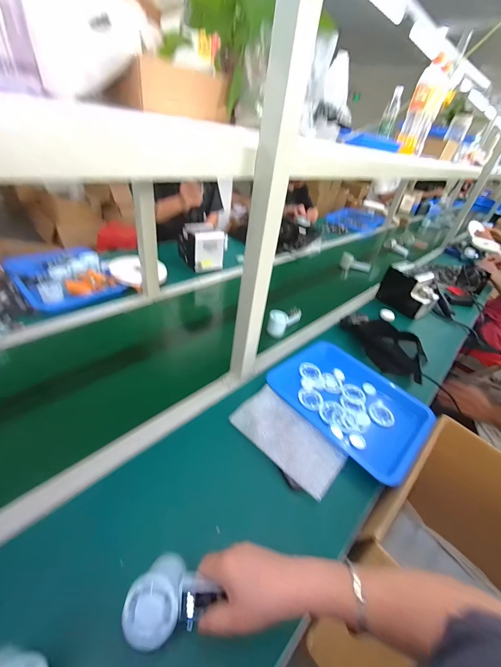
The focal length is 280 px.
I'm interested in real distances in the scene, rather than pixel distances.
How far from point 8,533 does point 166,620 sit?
28.2cm

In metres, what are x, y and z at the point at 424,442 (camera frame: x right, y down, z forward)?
(0.361, 0.226, 0.577)

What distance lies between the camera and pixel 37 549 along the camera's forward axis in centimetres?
43.7

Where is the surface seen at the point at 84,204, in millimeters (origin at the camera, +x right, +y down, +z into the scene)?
(-1414, -1102, 2375)

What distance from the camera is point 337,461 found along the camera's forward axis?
0.524 meters

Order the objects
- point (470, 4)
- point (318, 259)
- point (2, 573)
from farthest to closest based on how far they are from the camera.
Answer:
point (470, 4) > point (318, 259) > point (2, 573)

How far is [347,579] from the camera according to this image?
302 millimetres

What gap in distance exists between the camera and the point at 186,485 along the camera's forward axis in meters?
0.550

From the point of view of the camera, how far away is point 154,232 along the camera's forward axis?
795 millimetres

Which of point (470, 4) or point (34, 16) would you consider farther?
point (470, 4)

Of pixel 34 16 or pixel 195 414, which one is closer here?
pixel 34 16

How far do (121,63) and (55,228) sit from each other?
2.470 m

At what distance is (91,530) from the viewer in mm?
482

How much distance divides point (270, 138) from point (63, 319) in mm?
734

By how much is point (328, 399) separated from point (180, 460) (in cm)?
35.1

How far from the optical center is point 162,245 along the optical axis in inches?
45.89

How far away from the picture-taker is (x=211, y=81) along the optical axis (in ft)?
1.522

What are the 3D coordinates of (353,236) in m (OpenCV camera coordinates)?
(0.623, -0.585, 1.653)

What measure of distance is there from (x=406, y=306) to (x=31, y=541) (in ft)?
3.792

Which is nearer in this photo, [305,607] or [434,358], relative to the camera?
[305,607]

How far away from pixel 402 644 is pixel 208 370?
0.673 metres

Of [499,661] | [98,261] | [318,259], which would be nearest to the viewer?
[499,661]

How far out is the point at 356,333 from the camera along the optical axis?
94.0cm
